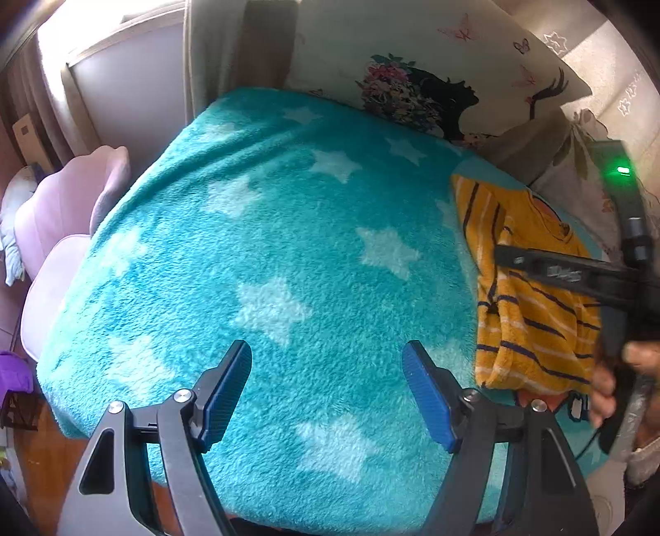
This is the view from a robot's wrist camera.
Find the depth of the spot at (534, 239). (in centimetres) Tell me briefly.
About 26.0 cm.

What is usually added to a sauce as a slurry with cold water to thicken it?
Cornstarch

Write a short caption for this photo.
A striped yellow top lies on a fluffy teal blanket with pale stars.

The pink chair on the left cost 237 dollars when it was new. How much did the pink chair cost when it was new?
It cost 237 dollars.

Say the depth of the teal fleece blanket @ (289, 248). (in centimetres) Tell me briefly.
The depth is 20.3 cm.

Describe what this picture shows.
Dark gripper jaws reach over a bed covered in a star-patterned teal blanket, with a striped yellow top on the right and a hand holding a black device beside it.

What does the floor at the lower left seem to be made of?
It looks like wood or a wood-effect material.

